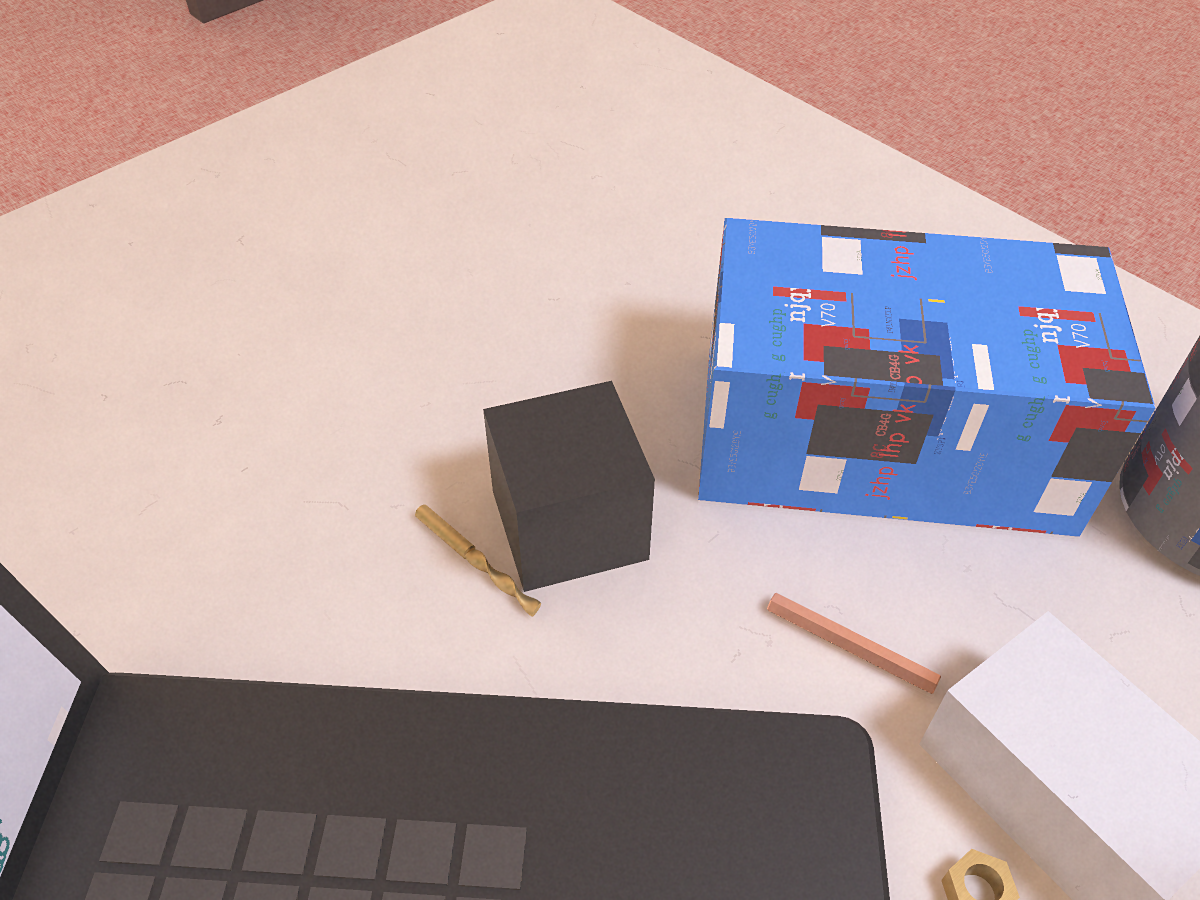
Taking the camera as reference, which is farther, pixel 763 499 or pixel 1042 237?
pixel 1042 237

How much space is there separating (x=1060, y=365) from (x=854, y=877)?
0.162m

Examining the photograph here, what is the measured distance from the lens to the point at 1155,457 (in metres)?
0.347

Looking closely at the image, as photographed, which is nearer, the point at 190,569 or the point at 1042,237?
the point at 190,569

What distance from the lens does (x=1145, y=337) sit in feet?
1.409

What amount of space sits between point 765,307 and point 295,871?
0.213 metres

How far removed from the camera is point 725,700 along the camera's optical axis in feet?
1.072

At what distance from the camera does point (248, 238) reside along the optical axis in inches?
18.40

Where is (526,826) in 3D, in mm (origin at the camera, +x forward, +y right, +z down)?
(289, -20, 101)

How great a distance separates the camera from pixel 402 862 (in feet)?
0.926

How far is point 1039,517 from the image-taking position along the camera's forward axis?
0.360m

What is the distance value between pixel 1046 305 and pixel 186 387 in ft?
1.011

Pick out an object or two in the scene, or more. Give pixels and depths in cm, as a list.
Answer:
- box (919, 376): 32.3 cm

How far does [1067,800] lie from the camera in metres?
0.272

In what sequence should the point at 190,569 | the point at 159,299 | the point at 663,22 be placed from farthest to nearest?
the point at 663,22 > the point at 159,299 > the point at 190,569

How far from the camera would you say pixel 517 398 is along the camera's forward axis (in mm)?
407

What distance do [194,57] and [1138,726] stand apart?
179.8 centimetres

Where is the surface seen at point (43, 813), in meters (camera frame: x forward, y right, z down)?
(0.290, -0.150, 0.098)
